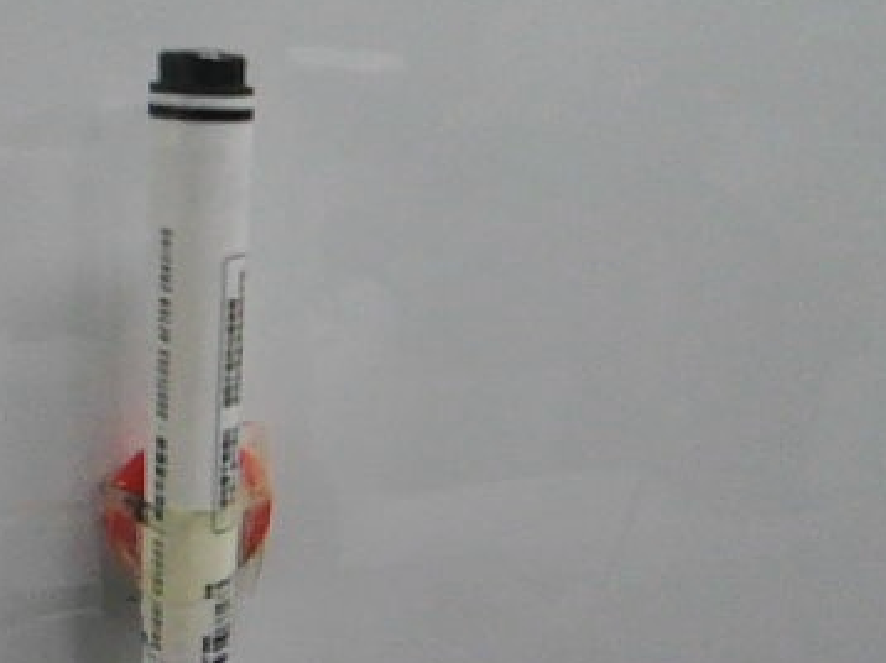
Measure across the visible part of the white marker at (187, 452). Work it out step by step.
Real size ~ 1.3 cm
Endpoints: (148, 452), (235, 453)
Size in pixels = sqrt((235 - 148)**2 + (453 - 452)**2) = 87 px
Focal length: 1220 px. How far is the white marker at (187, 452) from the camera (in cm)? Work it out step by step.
Distance from the camera = focal length * real size / size in pixels = 1220 * 1.3 / 87 = 18.2 cm
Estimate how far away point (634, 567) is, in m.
0.257
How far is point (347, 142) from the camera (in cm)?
20.6
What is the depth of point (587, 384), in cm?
23.8
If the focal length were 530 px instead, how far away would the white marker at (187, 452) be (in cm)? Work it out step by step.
Distance from the camera = focal length * real size / size in pixels = 530 * 1.3 / 87 = 7.9 cm
